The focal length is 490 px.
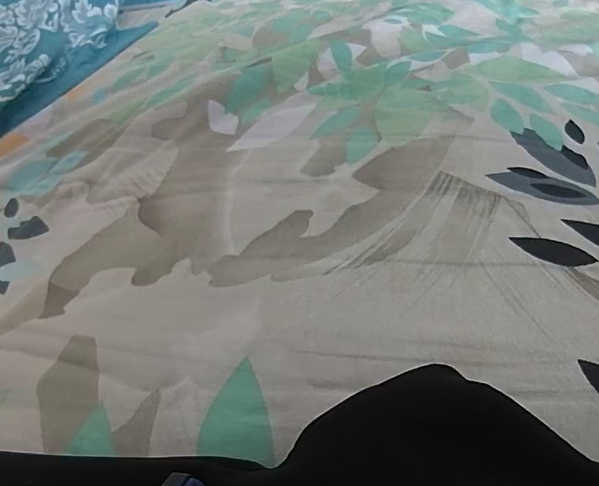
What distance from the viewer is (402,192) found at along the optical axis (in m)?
0.200

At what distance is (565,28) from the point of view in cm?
33.1

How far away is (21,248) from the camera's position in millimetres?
235

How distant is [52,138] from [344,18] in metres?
0.241

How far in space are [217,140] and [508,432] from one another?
21.3 centimetres

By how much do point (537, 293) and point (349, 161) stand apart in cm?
10.9

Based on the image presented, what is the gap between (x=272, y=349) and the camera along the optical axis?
14.9 centimetres

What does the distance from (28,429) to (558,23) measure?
0.436 metres

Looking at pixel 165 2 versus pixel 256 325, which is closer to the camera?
pixel 256 325

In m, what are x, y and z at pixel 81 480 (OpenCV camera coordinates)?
(-0.067, 0.063, 0.120)

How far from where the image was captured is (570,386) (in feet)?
0.382

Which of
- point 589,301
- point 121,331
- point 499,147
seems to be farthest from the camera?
point 499,147

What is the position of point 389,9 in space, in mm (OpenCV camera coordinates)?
(64, -201, 379)

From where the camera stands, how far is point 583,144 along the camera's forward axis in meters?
0.214

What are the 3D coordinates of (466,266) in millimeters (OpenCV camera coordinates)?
(57, 7, 161)

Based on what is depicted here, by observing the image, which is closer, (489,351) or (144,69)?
(489,351)

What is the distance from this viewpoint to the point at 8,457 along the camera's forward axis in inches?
5.14

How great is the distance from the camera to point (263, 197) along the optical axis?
0.215 metres

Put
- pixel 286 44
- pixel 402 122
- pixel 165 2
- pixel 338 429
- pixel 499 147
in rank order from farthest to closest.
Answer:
pixel 165 2 > pixel 286 44 > pixel 402 122 > pixel 499 147 > pixel 338 429

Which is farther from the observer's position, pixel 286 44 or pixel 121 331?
pixel 286 44

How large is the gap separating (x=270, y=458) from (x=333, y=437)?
20mm

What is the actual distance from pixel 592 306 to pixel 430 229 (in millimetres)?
66

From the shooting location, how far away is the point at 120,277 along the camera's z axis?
0.195 m
